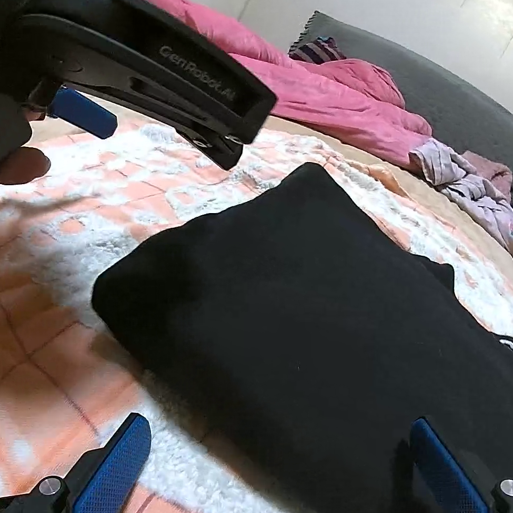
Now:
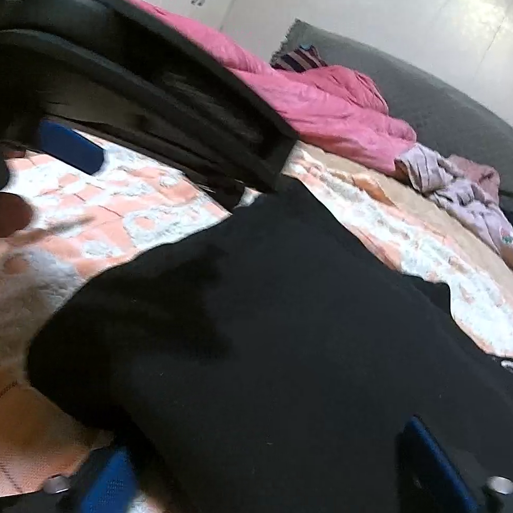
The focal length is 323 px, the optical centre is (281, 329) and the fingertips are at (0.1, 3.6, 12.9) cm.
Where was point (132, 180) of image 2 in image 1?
[169, 160]
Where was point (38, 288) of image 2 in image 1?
[95, 245]
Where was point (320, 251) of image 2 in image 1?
[341, 229]
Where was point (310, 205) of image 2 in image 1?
[331, 190]
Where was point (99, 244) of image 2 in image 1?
[147, 213]
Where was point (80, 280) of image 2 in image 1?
[133, 240]
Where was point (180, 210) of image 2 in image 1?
[215, 189]
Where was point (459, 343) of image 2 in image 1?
[461, 318]
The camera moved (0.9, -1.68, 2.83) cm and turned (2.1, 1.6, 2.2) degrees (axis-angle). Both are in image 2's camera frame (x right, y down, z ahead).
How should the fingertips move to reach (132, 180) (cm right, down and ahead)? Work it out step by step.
Match in image 1: (169, 160)
Lens distortion: too large to triangulate
Depth by eye ≈ 22.2 cm
Right of the camera ≈ -12.1 cm
Down from the camera ≈ -12.1 cm
From the fingertips = (right, down, depth) - fingertips = (-12.1, -12.1, 22.2) - (0.1, 3.6, 12.9) = (-12.2, -15.7, 9.3) cm
Between the fingers? no
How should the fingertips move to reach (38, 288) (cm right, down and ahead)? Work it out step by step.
Match in image 1: (95, 245)
Lens distortion: too large to triangulate
Depth by eye ≈ 12.1 cm
Right of the camera ≈ -11.6 cm
Down from the camera ≈ -2.0 cm
From the fingertips = (right, down, depth) - fingertips = (-11.6, -2.0, 12.1) - (0.1, 3.6, 12.9) = (-11.7, -5.6, -0.8) cm
Between the fingers? no
